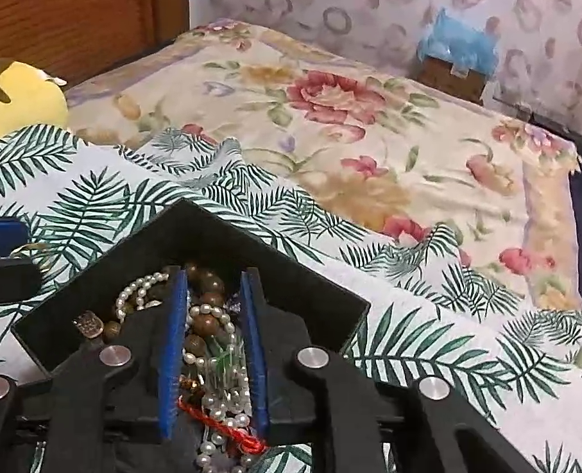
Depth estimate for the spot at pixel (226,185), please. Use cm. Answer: 63.7 centimeters
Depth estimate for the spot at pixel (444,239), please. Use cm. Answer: 60.7 centimeters
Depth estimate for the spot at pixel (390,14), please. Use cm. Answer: 165.4 centimeters
